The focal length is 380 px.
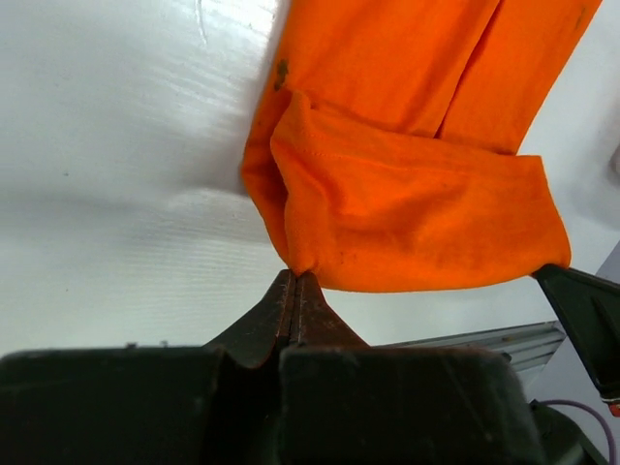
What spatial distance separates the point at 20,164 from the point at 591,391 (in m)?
0.81

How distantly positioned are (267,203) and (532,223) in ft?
0.58

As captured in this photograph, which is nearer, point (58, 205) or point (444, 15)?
point (58, 205)

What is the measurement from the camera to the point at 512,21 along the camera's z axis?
0.716 ft

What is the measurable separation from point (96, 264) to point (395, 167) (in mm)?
152

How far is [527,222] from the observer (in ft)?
0.80

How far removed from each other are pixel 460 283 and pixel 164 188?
0.524 feet

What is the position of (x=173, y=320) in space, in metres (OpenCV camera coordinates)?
(-0.074, 0.044, 0.202)

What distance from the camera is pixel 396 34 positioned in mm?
184

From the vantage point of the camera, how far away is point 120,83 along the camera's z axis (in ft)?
0.45

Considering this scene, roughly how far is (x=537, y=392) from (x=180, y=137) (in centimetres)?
78.2

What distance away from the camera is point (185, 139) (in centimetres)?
15.8

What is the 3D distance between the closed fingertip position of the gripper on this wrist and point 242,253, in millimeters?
63

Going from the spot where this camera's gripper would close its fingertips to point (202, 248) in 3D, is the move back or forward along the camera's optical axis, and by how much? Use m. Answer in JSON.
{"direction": "forward", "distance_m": 0.040}

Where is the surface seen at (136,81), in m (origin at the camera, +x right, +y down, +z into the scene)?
(-0.065, -0.058, 0.138)

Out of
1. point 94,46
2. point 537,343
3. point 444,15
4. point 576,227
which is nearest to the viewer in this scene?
point 94,46

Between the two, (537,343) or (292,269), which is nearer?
(292,269)

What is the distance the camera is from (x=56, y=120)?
0.13 metres

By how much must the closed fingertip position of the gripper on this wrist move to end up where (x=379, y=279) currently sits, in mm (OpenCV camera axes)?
(36, 3, 25)

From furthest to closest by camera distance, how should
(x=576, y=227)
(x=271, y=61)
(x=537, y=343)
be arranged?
(x=537, y=343), (x=576, y=227), (x=271, y=61)

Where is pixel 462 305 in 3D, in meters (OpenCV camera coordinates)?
(0.152, 0.069, 0.384)

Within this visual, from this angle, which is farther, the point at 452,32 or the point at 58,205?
the point at 452,32

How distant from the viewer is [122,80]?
136 mm

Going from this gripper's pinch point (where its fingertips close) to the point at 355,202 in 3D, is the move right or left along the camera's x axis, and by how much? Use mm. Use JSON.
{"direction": "right", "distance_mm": 26}

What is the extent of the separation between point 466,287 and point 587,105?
0.750ft

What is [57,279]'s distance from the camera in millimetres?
159

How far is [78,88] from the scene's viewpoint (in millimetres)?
130
